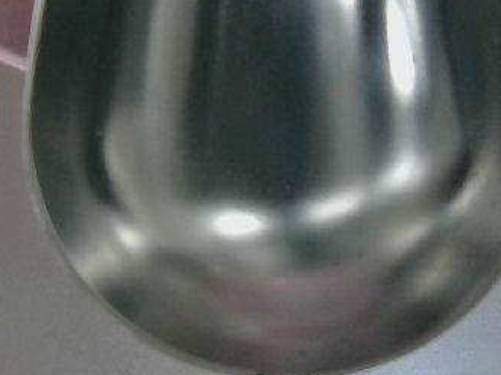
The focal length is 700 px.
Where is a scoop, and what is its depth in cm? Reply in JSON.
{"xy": [287, 122], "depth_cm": 11.5}
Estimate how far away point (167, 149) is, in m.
0.12
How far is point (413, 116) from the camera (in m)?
0.12
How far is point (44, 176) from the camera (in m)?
0.12
